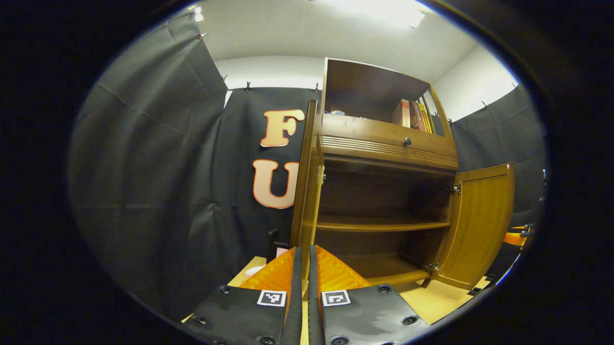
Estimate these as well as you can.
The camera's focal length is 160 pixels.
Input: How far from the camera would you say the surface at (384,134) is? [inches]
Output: 18.4
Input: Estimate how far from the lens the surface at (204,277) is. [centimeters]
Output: 62.4
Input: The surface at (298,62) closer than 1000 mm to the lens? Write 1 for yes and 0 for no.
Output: 0
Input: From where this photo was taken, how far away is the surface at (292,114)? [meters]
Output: 1.013
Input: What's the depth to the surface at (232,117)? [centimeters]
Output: 100.9
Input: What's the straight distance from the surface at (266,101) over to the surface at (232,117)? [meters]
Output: 0.292
